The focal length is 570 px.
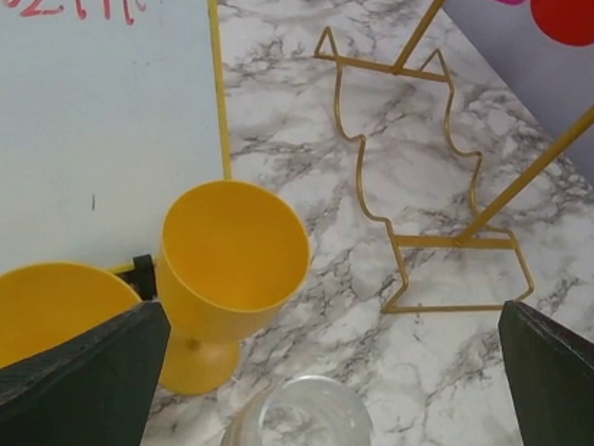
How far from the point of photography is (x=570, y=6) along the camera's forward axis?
0.480 meters

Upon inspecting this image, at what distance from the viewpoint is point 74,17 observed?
14.65 inches

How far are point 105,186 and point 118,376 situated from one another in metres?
0.310

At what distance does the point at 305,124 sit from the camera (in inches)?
24.58

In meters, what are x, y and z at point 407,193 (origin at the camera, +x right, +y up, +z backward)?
(0.123, 0.032, -0.618)

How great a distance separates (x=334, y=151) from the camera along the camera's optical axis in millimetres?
616

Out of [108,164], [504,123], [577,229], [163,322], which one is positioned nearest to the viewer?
[163,322]

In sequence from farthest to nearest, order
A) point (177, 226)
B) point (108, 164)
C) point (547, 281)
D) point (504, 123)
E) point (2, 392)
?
point (504, 123), point (547, 281), point (108, 164), point (177, 226), point (2, 392)

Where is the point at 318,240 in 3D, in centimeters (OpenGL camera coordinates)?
(2.2, -1.8, -54.4)

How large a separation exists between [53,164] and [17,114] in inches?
1.47

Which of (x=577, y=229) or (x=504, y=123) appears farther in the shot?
(x=504, y=123)

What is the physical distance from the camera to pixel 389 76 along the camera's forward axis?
0.720 metres

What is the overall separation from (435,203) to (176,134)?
31.5 cm

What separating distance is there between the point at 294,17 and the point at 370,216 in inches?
11.94

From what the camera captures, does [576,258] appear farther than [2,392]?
Yes

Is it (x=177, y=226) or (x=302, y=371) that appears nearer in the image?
(x=177, y=226)

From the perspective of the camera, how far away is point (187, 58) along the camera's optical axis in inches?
16.25

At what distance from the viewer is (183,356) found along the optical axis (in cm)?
43.8

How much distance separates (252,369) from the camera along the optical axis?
1.489 feet

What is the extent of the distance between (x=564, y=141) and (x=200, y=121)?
10.98 inches

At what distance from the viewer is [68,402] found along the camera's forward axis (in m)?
0.103

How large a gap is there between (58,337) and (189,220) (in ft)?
0.311

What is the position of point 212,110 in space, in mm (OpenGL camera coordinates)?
(-62, 84, -433)
